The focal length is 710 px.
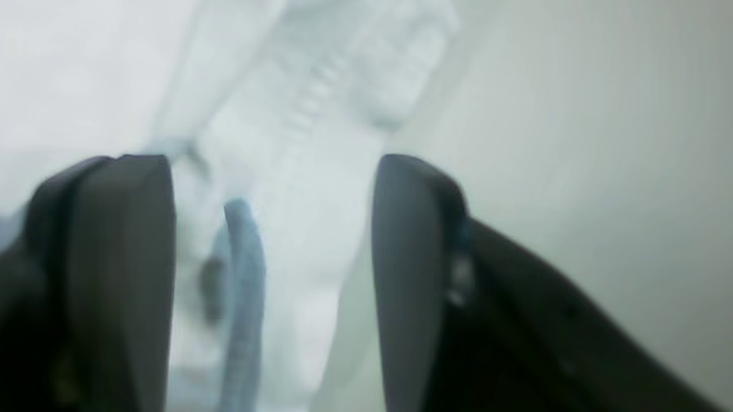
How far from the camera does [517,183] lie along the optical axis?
7.84 inches

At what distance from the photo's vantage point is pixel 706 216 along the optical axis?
8.99 inches

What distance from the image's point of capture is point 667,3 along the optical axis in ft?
0.689

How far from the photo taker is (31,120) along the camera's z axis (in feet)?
0.490

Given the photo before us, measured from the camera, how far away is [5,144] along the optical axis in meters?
0.148

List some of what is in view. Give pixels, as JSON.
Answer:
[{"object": "shirt", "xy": [287, 171]}]

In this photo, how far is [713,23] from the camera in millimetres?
218

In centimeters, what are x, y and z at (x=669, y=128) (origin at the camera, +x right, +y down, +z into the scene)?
(8.8, -2.2, 21.7)

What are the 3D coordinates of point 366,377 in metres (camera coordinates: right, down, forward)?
(0.000, 0.047, 0.189)

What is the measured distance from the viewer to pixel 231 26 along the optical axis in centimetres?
15.4

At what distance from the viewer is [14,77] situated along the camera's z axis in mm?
147
